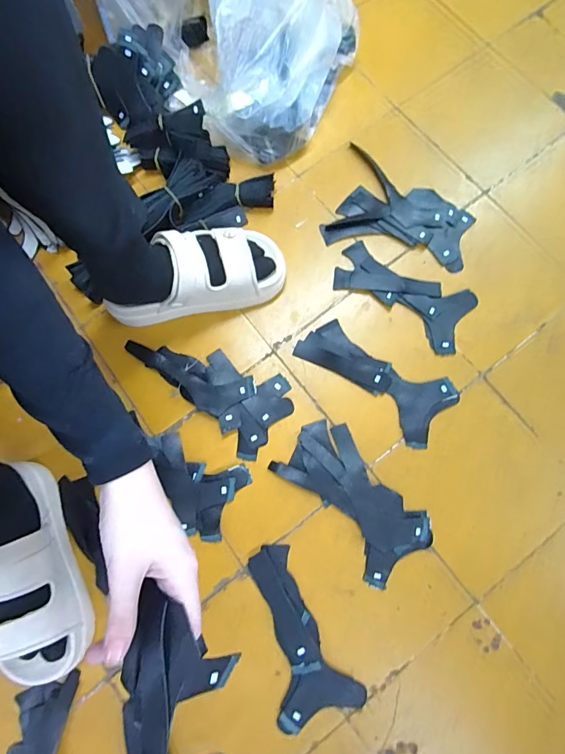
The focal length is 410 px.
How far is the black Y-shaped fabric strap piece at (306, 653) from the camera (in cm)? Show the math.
Opposite edges: (260, 547), (326, 709)
Physical size: about 21.0 cm
Size in pixels = sqrt((326 - 260)^2 + (709 - 547)^2) = 175 px
Depth = focal length * physical size / size in pixels = 410 * 21.0 / 175 = 49.2 cm
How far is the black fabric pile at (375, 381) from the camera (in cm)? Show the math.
Opposite edges: (297, 341), (427, 444)
Physical size: about 22.7 cm
Size in pixels = sqrt((427 - 297)^2 + (444 - 341)^2) = 166 px
Depth = focal length * physical size / size in pixels = 410 * 22.7 / 166 = 56.1 cm
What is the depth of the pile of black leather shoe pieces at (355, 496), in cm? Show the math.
Opposite edges: (304, 425), (420, 550)
Physical size: about 21.6 cm
Size in pixels = sqrt((420 - 304)^2 + (550 - 425)^2) = 171 px
Depth = focal length * physical size / size in pixels = 410 * 21.6 / 171 = 51.8 cm
